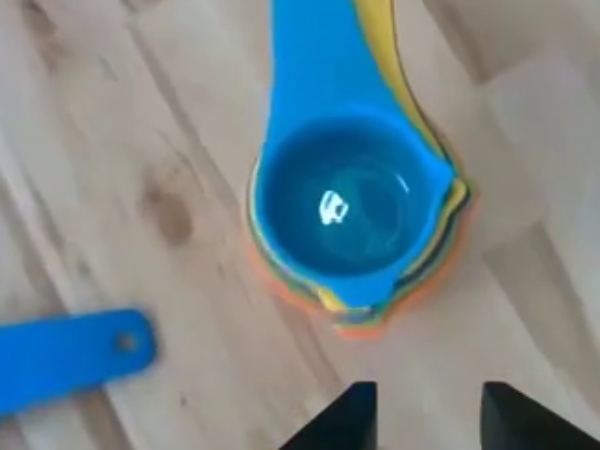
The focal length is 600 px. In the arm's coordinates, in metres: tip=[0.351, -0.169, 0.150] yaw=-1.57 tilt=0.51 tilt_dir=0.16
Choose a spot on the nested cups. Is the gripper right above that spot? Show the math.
Nested cups: pixel (349, 219)
Where the gripper would land: (438, 405)
Gap right in the picture ≈ -0.032 m
Gap up in the picture ≈ 0.068 m
Picture right, in the arm's axes = (cos(yaw), sin(yaw)) = (cos(-1.57), sin(-1.57)) = (0.001, -1.000)
Picture up, in the arm's axes = (-sin(yaw), cos(yaw)) = (1.000, 0.001)
Move = gap right × picture right + gap up × picture up = -0.032 × (0.001, -1.000) + 0.068 × (1.000, 0.001) = (0.068, 0.032) m
New position = tip + move = (0.351, -0.169) + (0.068, 0.032) = (0.419, -0.137) m
Length of the move = √(0.068² + 0.032²) = 0.075 m
Lined up (within 0.02 m)? 0.075 ≥ 0.02, so no
